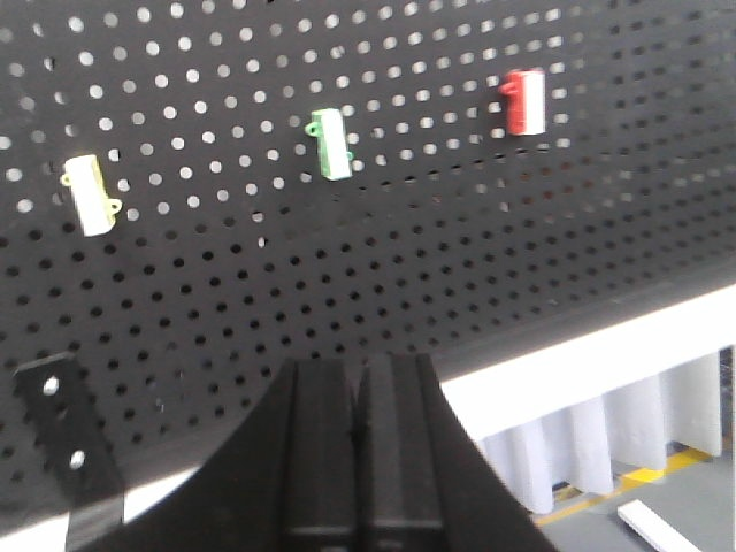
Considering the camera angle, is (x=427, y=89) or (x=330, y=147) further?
(x=427, y=89)

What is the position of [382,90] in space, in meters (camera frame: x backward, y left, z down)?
(-0.322, -0.016, -0.091)

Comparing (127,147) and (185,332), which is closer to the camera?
(127,147)

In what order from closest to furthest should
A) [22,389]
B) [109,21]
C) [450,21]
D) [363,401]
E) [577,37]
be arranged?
[363,401]
[109,21]
[22,389]
[450,21]
[577,37]

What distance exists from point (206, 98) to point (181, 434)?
0.624 feet

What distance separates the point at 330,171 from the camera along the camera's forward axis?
0.31 metres

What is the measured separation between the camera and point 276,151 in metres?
0.31

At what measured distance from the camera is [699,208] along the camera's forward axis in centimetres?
41.2

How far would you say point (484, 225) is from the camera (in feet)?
1.19

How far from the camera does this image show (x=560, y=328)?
397 mm

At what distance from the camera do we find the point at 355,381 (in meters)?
0.37

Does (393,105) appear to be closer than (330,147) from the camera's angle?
No

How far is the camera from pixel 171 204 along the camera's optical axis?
30.1cm

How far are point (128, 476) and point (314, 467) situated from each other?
0.29m

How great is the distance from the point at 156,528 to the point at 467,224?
31.2 cm

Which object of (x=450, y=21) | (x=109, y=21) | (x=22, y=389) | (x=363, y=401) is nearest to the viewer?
(x=363, y=401)

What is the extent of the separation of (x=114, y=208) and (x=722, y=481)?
61.07 inches

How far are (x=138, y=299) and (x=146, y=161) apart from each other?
7.4 cm

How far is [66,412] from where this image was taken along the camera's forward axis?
30.7 centimetres

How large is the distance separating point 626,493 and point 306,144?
4.774 ft

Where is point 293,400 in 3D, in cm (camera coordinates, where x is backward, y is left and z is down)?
(-9.6, 1.0, 2.5)

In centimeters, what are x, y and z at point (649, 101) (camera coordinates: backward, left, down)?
(-38.0, -19.6, -9.8)

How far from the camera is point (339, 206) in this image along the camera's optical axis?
330 mm
